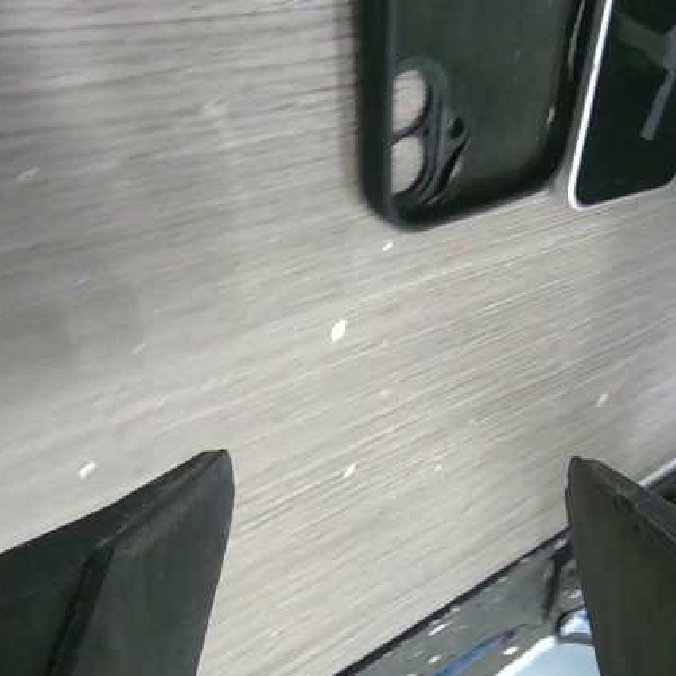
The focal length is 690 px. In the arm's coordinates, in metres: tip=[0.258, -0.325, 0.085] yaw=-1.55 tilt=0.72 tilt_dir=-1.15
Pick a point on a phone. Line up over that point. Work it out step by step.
Phone: at (649, 51)
Where the gripper would land: (246, 341)
Error right in the picture ≈ 0.146 m
Error up in the picture ≈ 0.062 m
Picture right, in the arm's axes = (cos(yaw), sin(yaw)) = (cos(-1.55), sin(-1.55)) = (0.021, -1.000)
Picture up, in the arm's axes = (-sin(yaw), cos(yaw)) = (1.000, 0.021)
Move = error right × picture right + error up × picture up = 0.146 × (0.021, -1.000) + 0.062 × (1.000, 0.021) = (0.065, -0.145) m
Target = tip + move = (0.258, -0.325) + (0.065, -0.145) = (0.323, -0.470) m
Length of the move = √(0.065² + (-0.145)²) = 0.159 m
Lined up before moving (within 0.02 m)? 0.159 ≥ 0.02, so no
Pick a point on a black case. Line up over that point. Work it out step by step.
Black case: at (495, 56)
Where the gripper would land: (246, 341)
Error right in the picture ≈ 0.080 m
Error up in the picture ≈ 0.066 m
Picture right, in the arm's axes = (cos(yaw), sin(yaw)) = (cos(-1.55), sin(-1.55)) = (0.021, -1.000)
Picture up, in the arm's axes = (-sin(yaw), cos(yaw)) = (1.000, 0.021)
Move = error right × picture right + error up × picture up = 0.080 × (0.021, -1.000) + 0.066 × (1.000, 0.021) = (0.068, -0.079) m
Target = tip + move = (0.258, -0.325) + (0.068, -0.079) = (0.326, -0.404) m
Length of the move = √(0.068² + (-0.079)²) = 0.104 m
Lined up before moving (within 0.02 m)? 0.104 ≥ 0.02, so no
